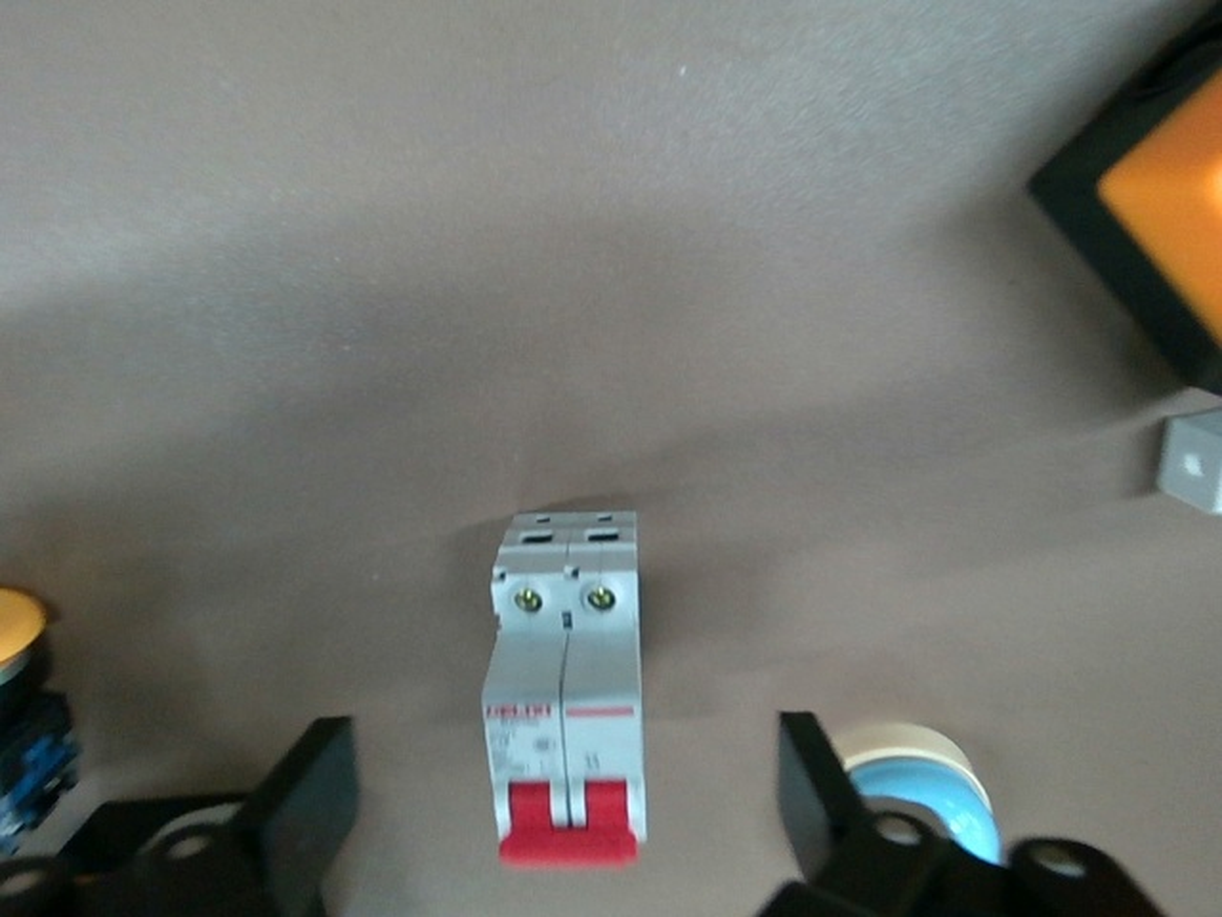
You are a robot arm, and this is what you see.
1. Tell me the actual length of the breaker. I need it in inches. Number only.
4
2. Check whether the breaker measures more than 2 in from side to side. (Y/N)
N
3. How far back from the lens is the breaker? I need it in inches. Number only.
7
